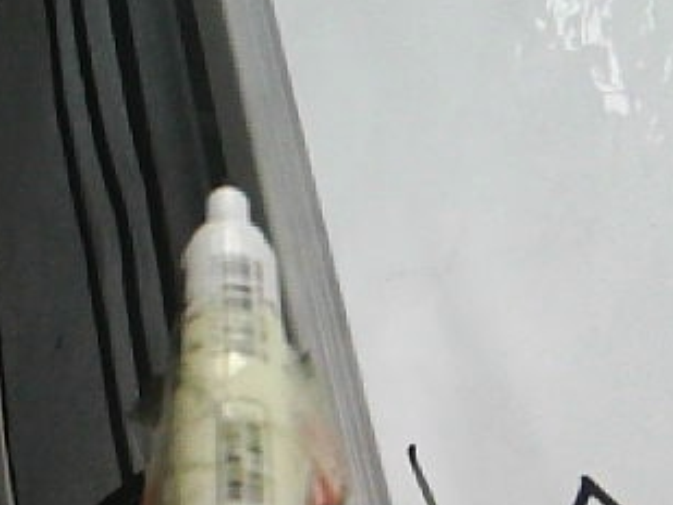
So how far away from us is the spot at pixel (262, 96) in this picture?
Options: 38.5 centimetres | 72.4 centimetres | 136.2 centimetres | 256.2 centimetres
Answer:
38.5 centimetres
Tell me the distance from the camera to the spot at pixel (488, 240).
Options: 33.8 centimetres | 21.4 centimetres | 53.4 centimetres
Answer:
33.8 centimetres
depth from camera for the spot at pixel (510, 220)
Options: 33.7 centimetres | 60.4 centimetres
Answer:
33.7 centimetres
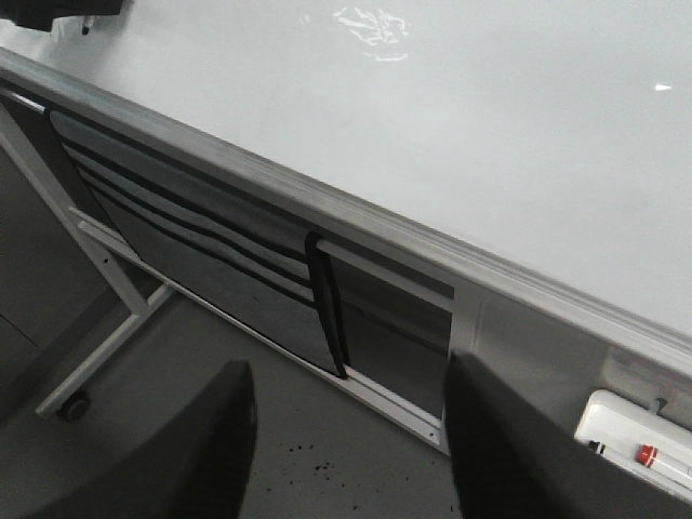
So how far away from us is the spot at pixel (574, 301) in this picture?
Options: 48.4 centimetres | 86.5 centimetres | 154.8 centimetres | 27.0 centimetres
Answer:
27.0 centimetres
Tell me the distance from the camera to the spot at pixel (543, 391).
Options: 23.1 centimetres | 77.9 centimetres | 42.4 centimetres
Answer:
42.4 centimetres
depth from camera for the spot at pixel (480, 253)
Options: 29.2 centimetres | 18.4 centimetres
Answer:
29.2 centimetres
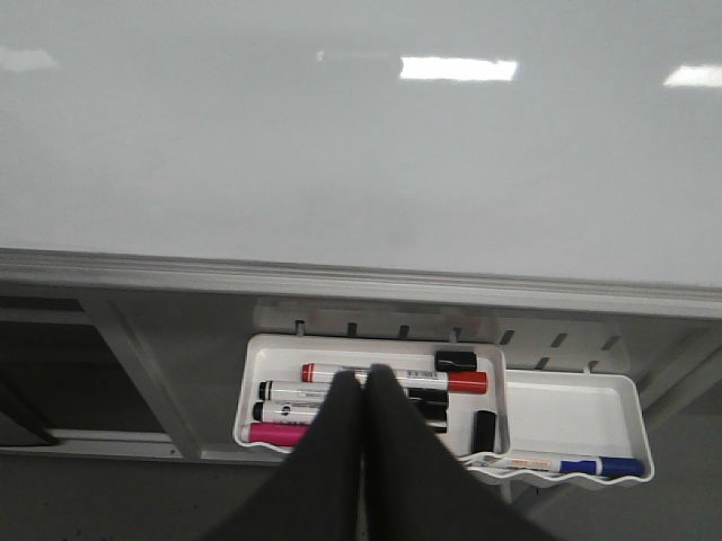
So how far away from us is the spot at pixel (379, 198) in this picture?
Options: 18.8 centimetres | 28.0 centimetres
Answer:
28.0 centimetres
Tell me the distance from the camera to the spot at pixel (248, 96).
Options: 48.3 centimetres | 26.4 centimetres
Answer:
26.4 centimetres
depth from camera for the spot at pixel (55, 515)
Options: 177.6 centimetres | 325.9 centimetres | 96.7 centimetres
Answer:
96.7 centimetres
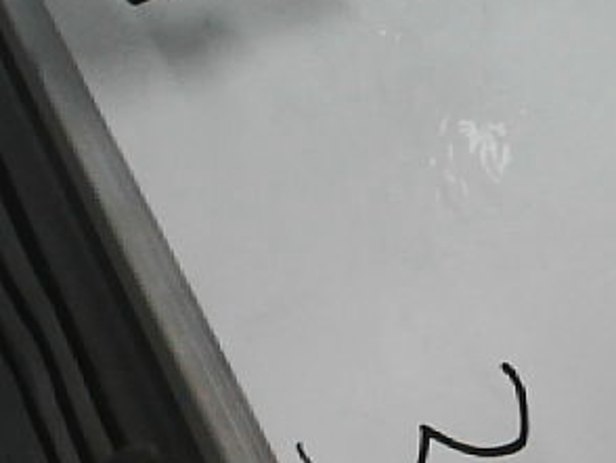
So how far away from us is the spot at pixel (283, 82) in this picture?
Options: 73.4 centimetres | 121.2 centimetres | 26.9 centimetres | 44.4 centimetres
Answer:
44.4 centimetres
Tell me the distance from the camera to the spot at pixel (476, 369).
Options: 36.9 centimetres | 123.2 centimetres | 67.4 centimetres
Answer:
36.9 centimetres
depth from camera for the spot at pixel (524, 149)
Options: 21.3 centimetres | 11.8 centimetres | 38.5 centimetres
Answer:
38.5 centimetres
